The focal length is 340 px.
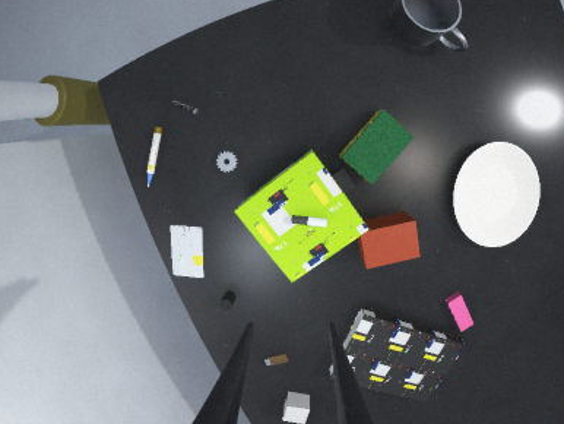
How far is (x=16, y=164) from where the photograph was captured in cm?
53.5

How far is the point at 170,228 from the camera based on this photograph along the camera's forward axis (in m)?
0.52

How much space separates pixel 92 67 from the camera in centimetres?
109.5

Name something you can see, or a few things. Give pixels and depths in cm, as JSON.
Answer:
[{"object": "card", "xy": [187, 250], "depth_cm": 52.4}, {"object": "block", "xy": [342, 180], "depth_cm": 46.5}, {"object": "battery", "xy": [309, 221], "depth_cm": 41.6}, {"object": "sponge", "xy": [376, 146], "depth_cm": 43.0}, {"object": "cylinder", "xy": [227, 300], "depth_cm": 50.7}, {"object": "gear", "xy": [230, 157], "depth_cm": 47.9}]

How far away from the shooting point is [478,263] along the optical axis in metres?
0.49

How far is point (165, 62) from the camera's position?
0.46 m

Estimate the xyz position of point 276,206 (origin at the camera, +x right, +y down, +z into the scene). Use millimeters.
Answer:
(-6, -6, 425)

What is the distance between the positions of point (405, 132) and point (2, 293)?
26.95 inches

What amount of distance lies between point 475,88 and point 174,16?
3.424 ft

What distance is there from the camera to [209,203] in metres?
0.51

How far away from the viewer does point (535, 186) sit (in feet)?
1.43

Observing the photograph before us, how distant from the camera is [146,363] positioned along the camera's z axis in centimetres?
75.1

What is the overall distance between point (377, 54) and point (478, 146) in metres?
0.21

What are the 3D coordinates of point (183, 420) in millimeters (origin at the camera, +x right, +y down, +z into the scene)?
(-282, 569, 782)
